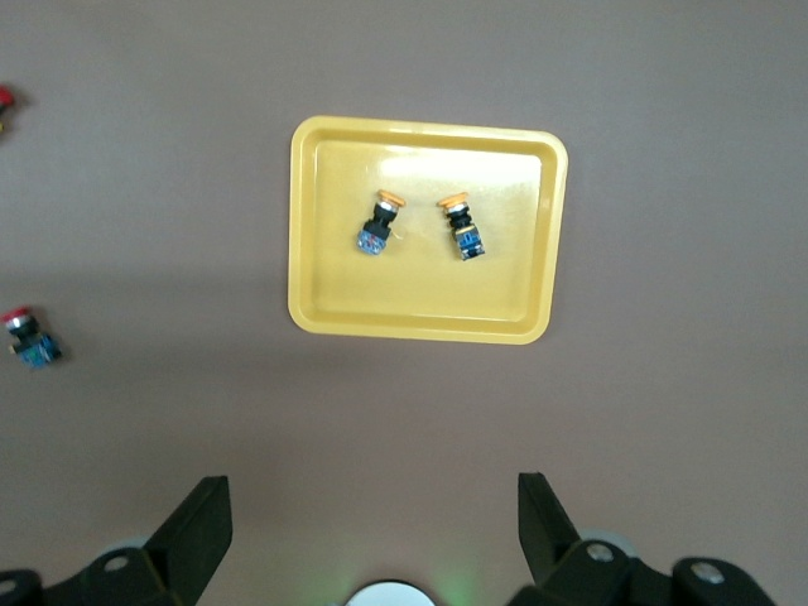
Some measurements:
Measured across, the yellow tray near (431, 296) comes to 337 mm.
